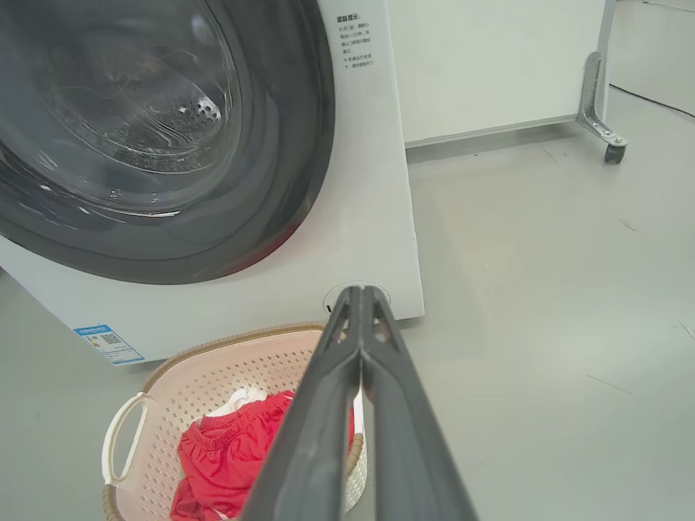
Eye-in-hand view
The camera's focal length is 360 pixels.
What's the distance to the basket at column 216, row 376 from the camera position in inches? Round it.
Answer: Roughly 21 inches.
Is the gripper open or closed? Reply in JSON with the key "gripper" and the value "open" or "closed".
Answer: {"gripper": "closed"}
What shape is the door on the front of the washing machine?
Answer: Round
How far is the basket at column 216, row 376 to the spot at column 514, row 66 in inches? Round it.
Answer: It's about 39 inches.
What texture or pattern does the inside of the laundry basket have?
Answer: It is dotted with rows of small holes.
